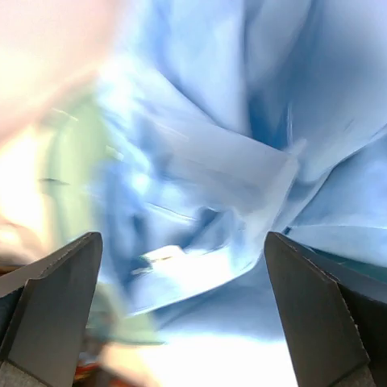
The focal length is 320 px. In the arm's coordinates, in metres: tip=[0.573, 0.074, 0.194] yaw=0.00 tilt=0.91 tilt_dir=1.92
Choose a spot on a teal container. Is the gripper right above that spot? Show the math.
Teal container: at (73, 194)
Going straight down, the gripper lands at: (236, 217)
Gap right in the picture ≈ -0.192 m
Gap up in the picture ≈ 0.016 m
Picture right, in the arm's axes = (cos(yaw), sin(yaw)) = (cos(0.00), sin(0.00)) = (1.000, 0.000)
Picture up, in the arm's axes = (-sin(yaw), cos(yaw)) = (0.000, 1.000)
Move = gap right · picture right + gap up · picture up = -0.192 · (1.000, 0.000) + 0.016 · (0.000, 1.000) = (-0.192, 0.016) m
Goal = tip + move = (0.573, 0.074) + (-0.192, 0.016) = (0.381, 0.090) m
Length of the move = √((-0.192)² + 0.016²) = 0.193 m
Lined up (within 0.02 m)? 0.193 ≥ 0.02, so no
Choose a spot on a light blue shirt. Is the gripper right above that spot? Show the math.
Light blue shirt: at (247, 185)
Going straight down, the gripper lands at: (236, 217)
Gap right in the picture ≈ 0.009 m
Gap up in the picture ≈ 0.024 m
Picture right, in the arm's axes = (cos(yaw), sin(yaw)) = (cos(0.00), sin(0.00)) = (1.000, 0.000)
Picture up, in the arm's axes = (-sin(yaw), cos(yaw)) = (0.000, 1.000)
Move = gap right · picture right + gap up · picture up = 0.009 · (1.000, 0.000) + 0.024 · (0.000, 1.000) = (0.009, 0.024) m
Goal = tip + move = (0.573, 0.074) + (0.009, 0.024) = (0.582, 0.098) m
Length of the move = √(0.009² + 0.024²) = 0.026 m
Lined up (within 0.02 m)? 0.026 ≥ 0.02, so no
